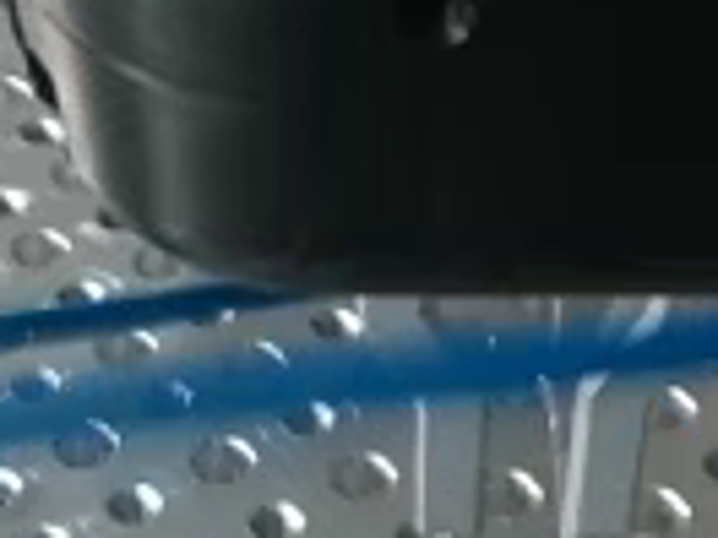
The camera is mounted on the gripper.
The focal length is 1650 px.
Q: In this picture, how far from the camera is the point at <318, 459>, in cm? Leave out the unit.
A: 22.9
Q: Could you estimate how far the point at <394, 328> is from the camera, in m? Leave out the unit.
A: 0.248
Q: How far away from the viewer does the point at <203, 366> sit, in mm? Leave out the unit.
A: 243
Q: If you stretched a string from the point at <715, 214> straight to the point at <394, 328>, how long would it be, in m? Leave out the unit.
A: 0.160
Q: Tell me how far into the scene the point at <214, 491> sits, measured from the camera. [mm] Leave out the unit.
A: 225
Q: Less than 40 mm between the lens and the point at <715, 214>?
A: No
